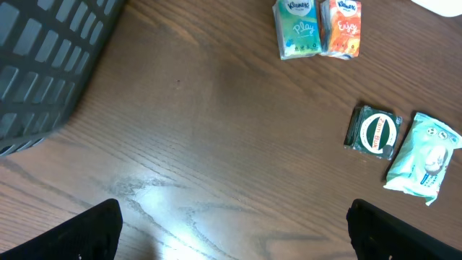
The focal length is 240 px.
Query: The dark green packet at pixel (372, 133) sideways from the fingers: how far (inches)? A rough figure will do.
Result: 8 in to the right
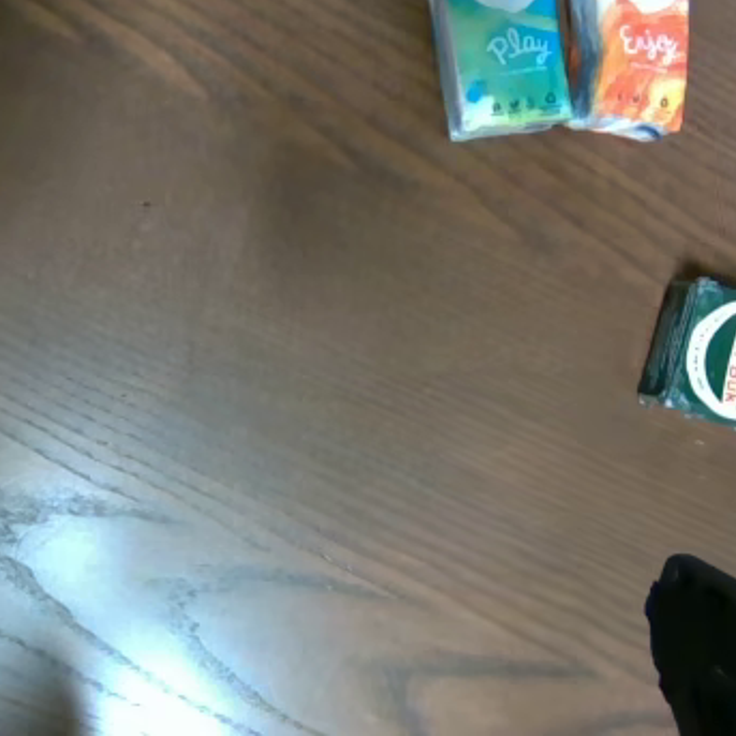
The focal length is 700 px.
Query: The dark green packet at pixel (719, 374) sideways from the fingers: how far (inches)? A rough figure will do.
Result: 8 in to the right
